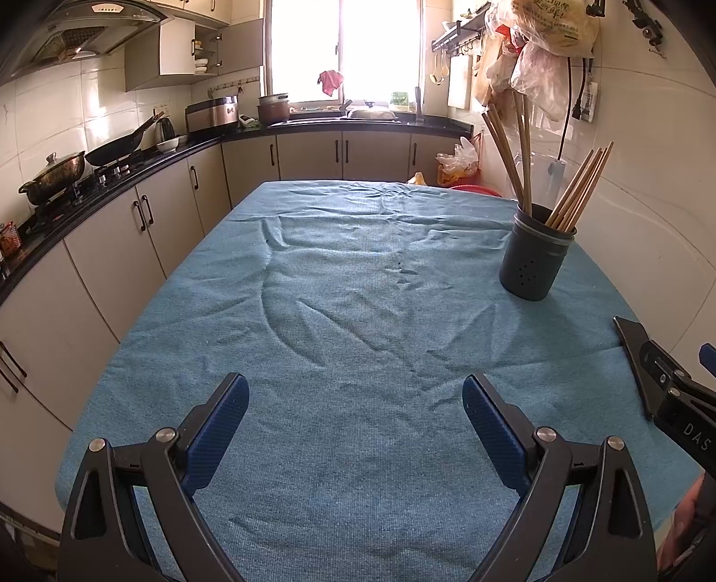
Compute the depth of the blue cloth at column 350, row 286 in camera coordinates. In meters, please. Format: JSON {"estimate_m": 0.305}
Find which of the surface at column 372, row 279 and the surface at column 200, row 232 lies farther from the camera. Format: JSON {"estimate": "surface at column 200, row 232"}
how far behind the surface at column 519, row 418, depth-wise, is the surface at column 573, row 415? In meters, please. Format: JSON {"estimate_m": 0.098}
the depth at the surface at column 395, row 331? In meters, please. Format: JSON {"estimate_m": 0.255}
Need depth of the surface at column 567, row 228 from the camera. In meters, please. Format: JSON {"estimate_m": 0.256}
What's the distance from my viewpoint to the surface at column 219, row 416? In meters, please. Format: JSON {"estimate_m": 0.080}
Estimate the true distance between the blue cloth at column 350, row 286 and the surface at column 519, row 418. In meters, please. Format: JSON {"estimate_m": 0.244}
